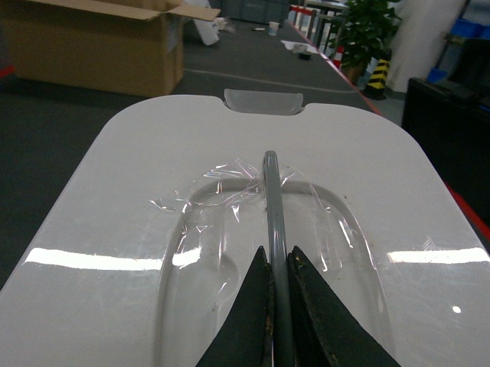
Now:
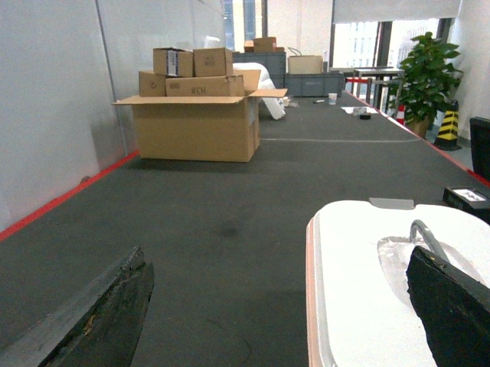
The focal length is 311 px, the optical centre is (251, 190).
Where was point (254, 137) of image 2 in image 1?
[175, 67]
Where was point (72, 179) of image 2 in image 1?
out of view
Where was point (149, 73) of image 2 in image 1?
out of view
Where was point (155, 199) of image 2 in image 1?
[29, 143]
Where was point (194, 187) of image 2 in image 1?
[89, 130]
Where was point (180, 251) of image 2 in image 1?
hidden
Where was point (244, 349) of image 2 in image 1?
out of view
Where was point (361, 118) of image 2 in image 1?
[300, 58]
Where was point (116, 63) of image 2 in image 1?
out of view
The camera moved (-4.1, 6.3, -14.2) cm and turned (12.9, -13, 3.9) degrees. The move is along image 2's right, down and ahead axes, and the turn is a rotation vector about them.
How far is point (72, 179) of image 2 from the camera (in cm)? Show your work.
In image 1: out of view, so can't triangulate
Estimated depth ≈ 102.6 cm
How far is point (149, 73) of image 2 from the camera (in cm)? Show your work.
In image 1: out of view, so can't triangulate
Estimated depth ≈ 116.2 cm
